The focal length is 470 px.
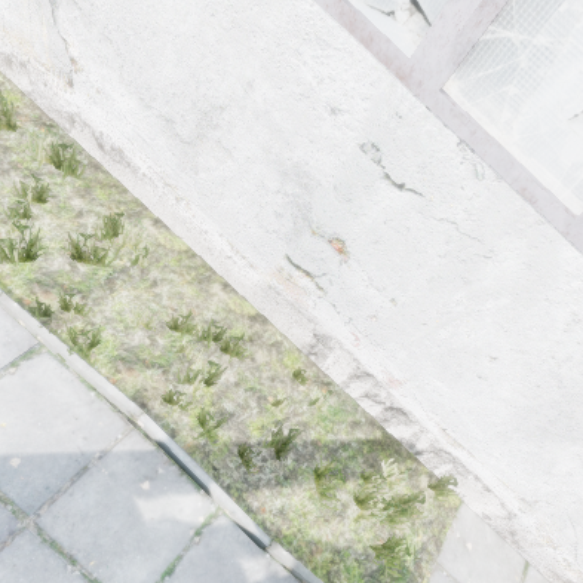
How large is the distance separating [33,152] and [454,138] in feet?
13.3

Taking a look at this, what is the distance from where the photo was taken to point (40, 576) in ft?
10.2

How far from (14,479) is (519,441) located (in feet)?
13.5

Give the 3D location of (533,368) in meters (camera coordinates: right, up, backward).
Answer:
(1.88, -0.61, -3.61)

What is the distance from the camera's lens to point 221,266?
16.6 feet

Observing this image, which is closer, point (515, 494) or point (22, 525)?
point (22, 525)

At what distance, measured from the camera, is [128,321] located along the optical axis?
14.5ft

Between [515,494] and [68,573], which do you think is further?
[515,494]

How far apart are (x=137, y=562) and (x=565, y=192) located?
9632mm

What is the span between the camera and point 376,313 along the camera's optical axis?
4213 mm

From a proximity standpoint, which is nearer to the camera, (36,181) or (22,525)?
(22,525)

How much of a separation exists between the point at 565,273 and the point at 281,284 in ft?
8.13

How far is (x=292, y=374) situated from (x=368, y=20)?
308cm

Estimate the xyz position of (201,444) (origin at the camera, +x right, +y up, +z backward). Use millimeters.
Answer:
(-795, -1362, -4064)

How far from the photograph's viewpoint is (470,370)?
3.94 meters

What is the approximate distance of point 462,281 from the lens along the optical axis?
3.58 m

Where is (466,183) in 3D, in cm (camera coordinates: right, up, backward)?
(115, 69, -320)

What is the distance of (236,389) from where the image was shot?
4.50 m

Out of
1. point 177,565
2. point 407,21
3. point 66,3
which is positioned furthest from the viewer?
point 407,21

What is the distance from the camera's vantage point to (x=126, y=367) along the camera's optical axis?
13.7ft

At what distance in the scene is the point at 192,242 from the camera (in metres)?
5.14

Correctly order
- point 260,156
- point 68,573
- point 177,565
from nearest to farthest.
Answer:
point 68,573 < point 177,565 < point 260,156

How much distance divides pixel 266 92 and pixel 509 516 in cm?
458
